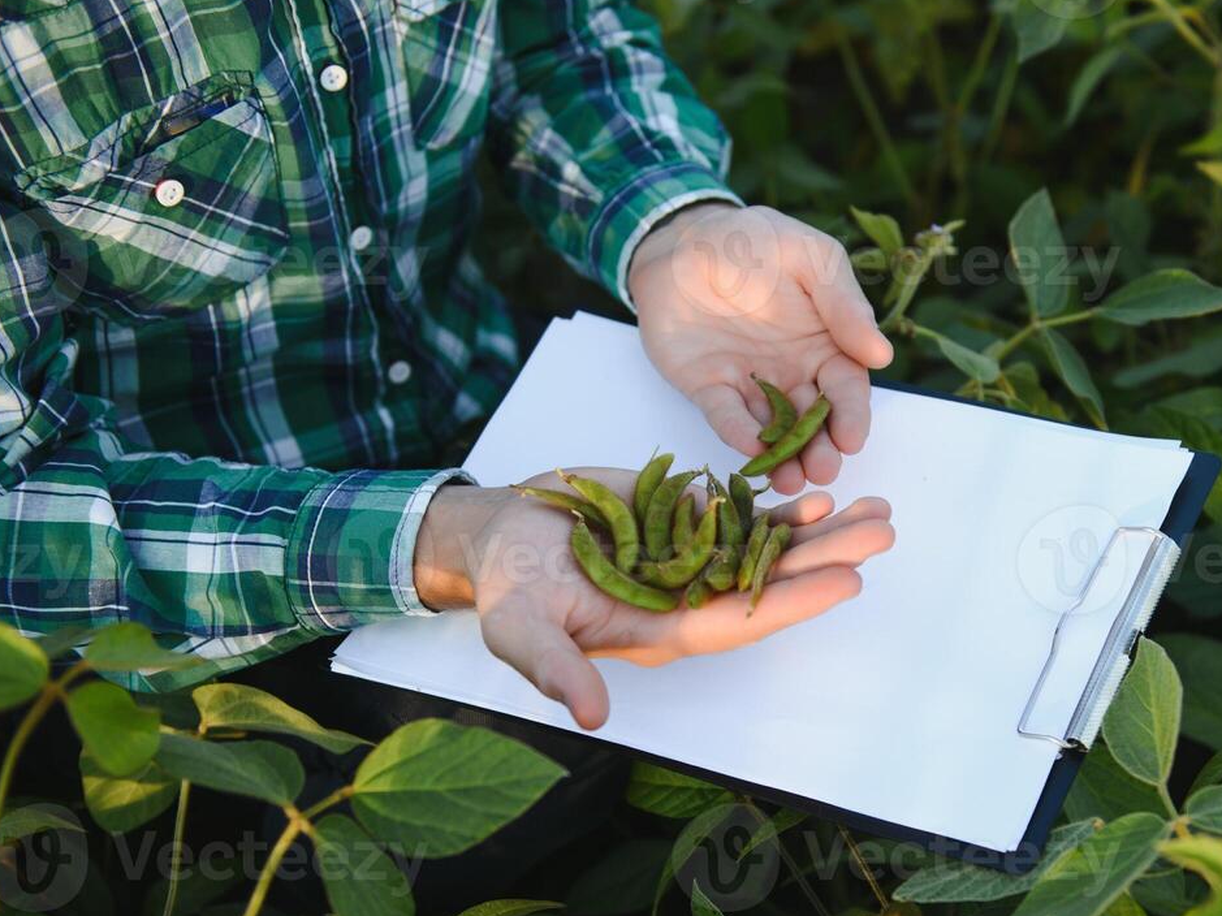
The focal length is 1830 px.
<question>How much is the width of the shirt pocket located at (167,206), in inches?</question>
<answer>~4.2 inches</answer>
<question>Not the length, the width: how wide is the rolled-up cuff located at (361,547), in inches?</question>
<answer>~2.7 inches</answer>
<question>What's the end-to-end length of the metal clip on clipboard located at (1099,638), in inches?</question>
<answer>~3.6 inches</answer>
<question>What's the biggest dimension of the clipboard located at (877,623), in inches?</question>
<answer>~12.2 inches</answer>
